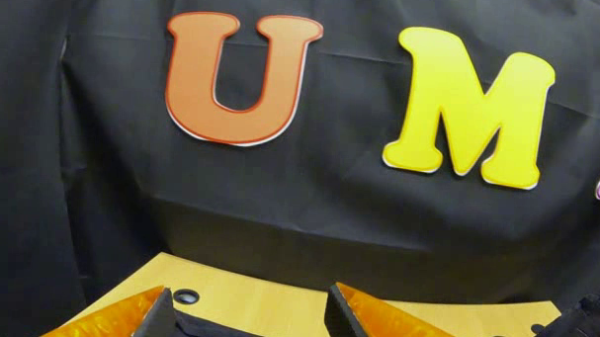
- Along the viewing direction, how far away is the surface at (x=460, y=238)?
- 57.0 cm
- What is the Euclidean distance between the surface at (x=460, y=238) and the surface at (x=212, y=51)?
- 64.2 cm
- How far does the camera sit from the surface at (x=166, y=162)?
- 59.3 cm
